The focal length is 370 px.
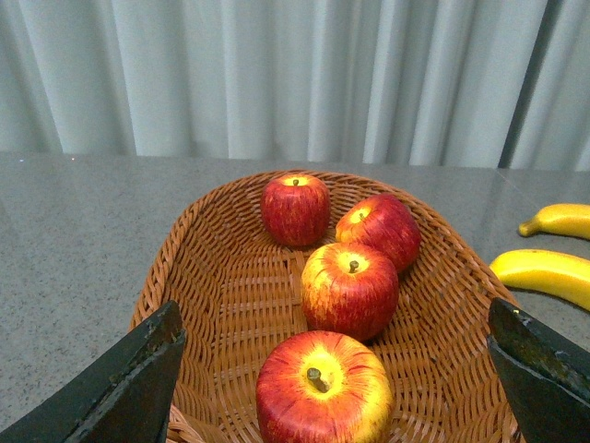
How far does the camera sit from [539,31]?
1.853 ft

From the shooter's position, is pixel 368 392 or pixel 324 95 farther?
pixel 324 95

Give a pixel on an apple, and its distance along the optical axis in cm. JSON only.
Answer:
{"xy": [324, 392], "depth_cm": 17.4}

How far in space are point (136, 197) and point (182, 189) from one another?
63 millimetres

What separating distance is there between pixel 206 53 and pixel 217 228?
1.251ft

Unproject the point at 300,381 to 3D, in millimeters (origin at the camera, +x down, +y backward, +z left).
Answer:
(75, -178, -3)

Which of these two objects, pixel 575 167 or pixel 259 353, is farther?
pixel 575 167

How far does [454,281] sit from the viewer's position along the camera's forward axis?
0.927ft

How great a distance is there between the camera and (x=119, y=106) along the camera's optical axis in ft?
2.158

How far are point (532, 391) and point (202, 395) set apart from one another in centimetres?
18.8

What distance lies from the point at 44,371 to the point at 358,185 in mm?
325

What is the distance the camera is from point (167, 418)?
8.9cm

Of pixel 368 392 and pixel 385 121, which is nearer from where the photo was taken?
pixel 368 392

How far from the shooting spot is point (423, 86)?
60.6 centimetres

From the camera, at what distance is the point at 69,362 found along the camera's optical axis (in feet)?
0.874

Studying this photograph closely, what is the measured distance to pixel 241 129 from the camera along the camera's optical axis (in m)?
0.628

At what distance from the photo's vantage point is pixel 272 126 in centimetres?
65.4

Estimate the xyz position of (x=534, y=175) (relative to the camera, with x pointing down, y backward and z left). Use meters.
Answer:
(-0.088, -0.626, -0.412)
